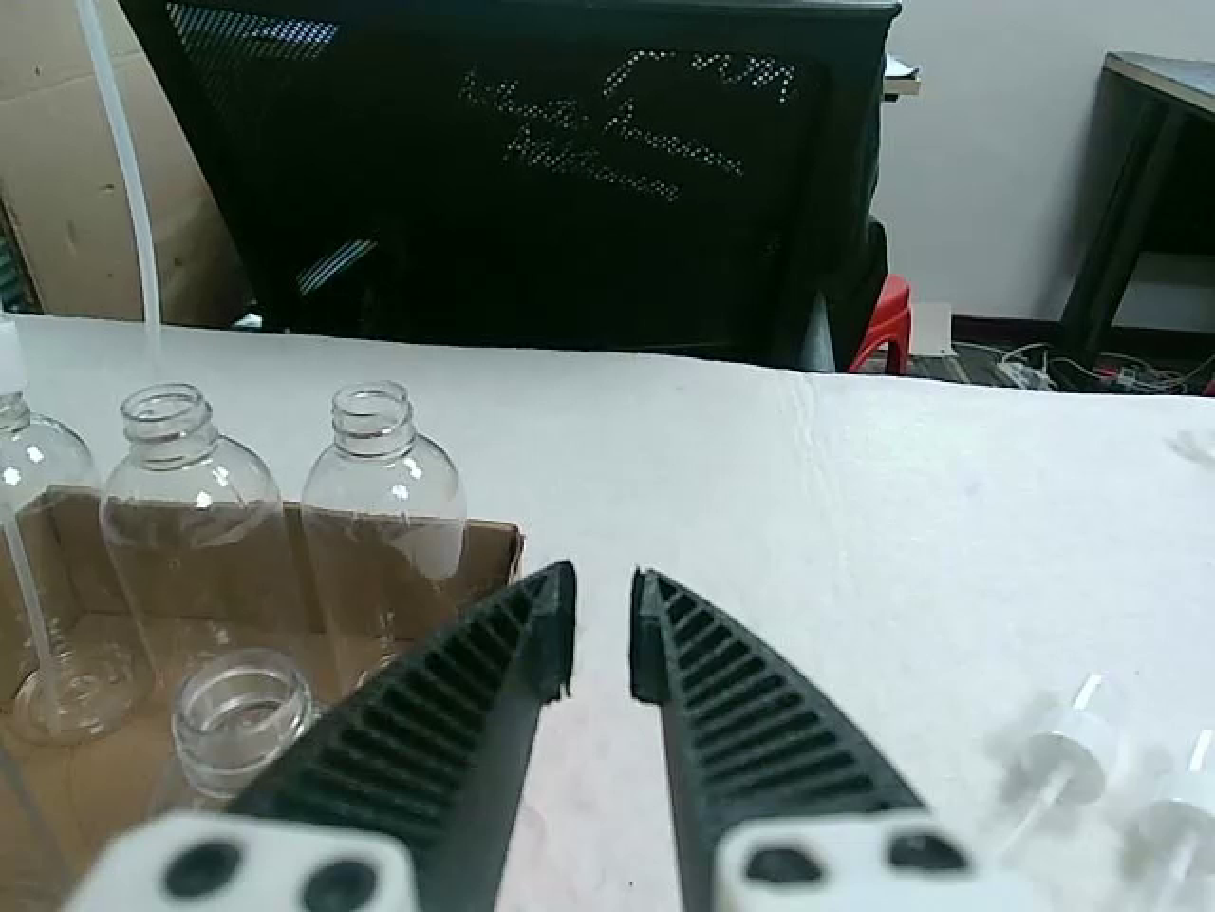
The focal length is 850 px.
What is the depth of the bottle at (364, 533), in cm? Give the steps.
True span ~ 4.0 cm
Endpoints: (307, 547), (464, 510)
Span in the image = sqrt((464 - 307)**2 + (547 - 510)**2) = 161 px
Depth = focal length * true span / span in the image = 850 * 4.0 / 161 = 21.1 cm
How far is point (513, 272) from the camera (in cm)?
65.4
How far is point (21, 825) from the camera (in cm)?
23.2
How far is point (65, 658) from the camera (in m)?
0.260
